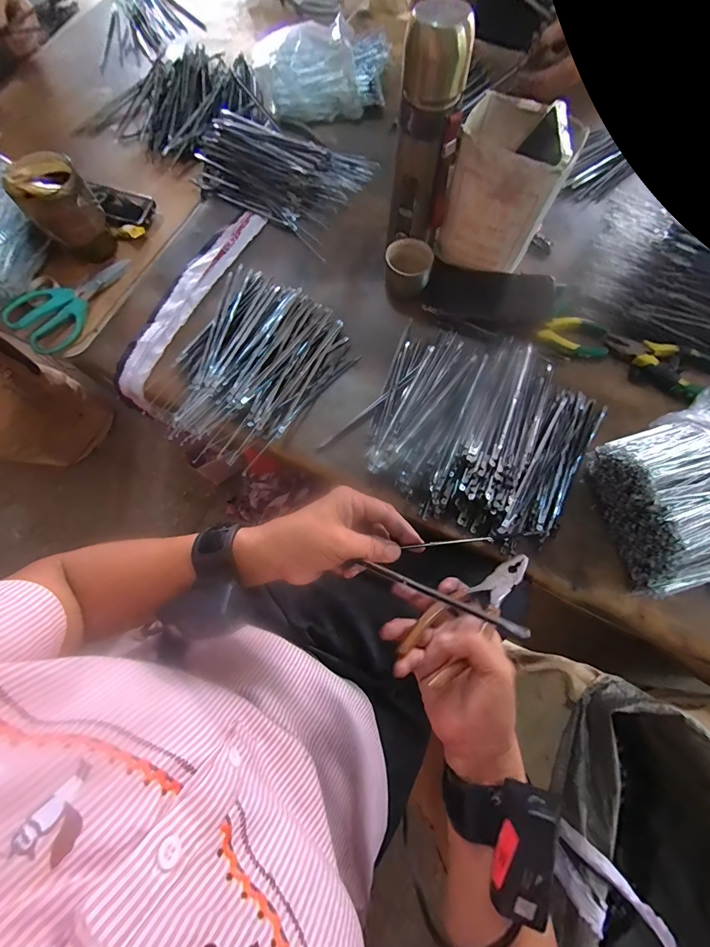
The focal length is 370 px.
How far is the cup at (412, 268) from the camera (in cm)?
51.5
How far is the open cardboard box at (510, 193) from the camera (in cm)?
46.7
